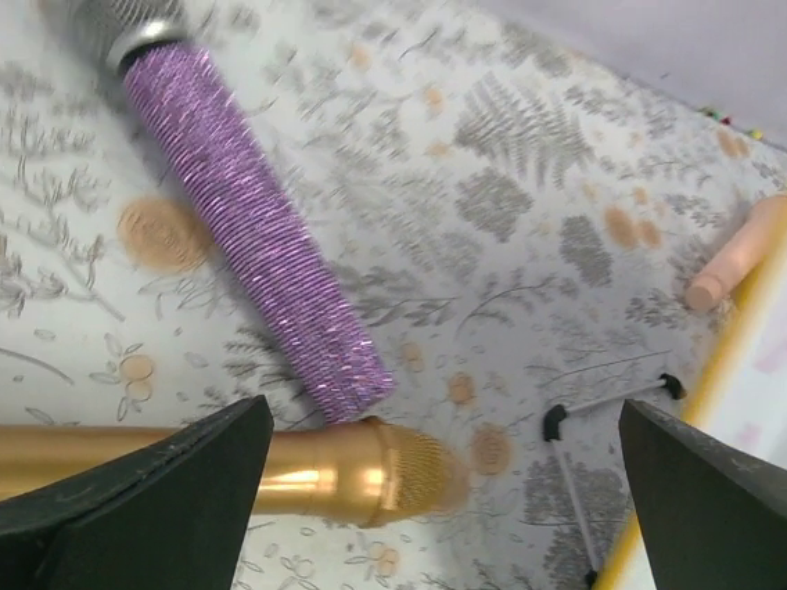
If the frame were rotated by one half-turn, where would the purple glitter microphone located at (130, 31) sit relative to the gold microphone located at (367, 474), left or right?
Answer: right
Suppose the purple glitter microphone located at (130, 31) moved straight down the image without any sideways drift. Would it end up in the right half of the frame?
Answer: no
